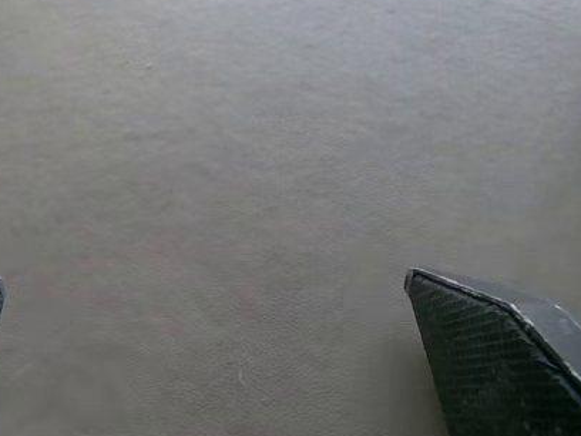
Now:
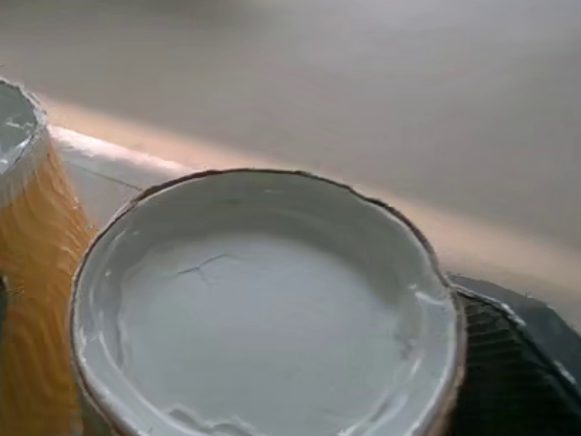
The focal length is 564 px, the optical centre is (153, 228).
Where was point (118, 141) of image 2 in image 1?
out of view
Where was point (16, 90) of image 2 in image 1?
out of view
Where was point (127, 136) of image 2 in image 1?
out of view
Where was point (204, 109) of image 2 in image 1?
out of view
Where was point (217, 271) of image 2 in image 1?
out of view
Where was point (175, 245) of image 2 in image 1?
out of view
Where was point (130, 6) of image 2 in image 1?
out of view
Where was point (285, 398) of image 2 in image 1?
out of view
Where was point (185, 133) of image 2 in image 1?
out of view
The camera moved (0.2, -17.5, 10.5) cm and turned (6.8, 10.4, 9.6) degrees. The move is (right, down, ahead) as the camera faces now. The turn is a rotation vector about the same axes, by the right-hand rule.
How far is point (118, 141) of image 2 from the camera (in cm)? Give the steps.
Same point in image 1: out of view, so can't triangulate
Estimated depth ≈ 24.7 cm
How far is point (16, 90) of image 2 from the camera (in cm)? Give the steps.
Same point in image 1: out of view, so can't triangulate
Estimated depth ≈ 12.1 cm
